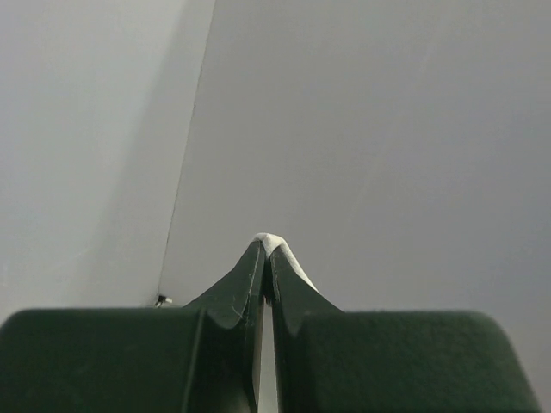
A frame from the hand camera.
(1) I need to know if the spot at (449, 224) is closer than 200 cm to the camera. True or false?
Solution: True.
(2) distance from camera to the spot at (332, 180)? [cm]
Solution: 69.4 cm.
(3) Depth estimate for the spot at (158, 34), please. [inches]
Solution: 19.8 in.
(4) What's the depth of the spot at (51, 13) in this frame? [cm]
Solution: 32.5 cm.
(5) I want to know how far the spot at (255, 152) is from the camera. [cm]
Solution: 70.9 cm.
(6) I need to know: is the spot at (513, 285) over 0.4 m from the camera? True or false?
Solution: True.
